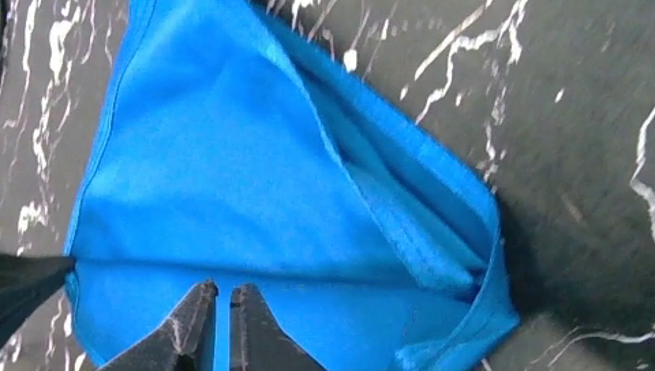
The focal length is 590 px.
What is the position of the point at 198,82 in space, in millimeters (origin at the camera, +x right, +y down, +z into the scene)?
(-59, -47, 267)

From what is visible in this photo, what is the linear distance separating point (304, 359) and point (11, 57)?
1.480ft

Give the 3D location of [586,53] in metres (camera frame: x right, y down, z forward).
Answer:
(0.066, -0.034, 0.165)

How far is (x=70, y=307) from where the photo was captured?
1.293ft

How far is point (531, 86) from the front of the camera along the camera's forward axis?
175 mm

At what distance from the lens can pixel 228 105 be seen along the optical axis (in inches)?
10.13

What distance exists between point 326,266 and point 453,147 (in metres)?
0.067

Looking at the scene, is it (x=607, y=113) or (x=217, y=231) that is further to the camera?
(x=217, y=231)

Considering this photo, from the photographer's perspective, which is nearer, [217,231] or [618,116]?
[618,116]

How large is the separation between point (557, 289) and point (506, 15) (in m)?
0.079

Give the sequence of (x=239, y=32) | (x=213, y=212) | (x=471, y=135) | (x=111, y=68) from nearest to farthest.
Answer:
(x=471, y=135)
(x=239, y=32)
(x=213, y=212)
(x=111, y=68)

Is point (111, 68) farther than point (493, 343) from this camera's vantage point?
Yes

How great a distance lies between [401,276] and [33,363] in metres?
0.383

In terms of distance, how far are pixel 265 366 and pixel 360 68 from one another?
147 mm

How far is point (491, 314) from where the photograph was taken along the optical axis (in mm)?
176

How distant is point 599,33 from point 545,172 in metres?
0.038

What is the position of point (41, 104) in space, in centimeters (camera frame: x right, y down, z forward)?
(-20.8, -6.0, 41.1)

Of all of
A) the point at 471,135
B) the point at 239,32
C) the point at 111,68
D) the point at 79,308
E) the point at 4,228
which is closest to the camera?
the point at 471,135

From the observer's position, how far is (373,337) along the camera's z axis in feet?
0.696

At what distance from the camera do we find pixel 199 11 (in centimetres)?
25.0

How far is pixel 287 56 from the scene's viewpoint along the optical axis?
218mm

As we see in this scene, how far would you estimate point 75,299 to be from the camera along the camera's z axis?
364 mm

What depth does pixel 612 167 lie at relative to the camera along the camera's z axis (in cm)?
16.2
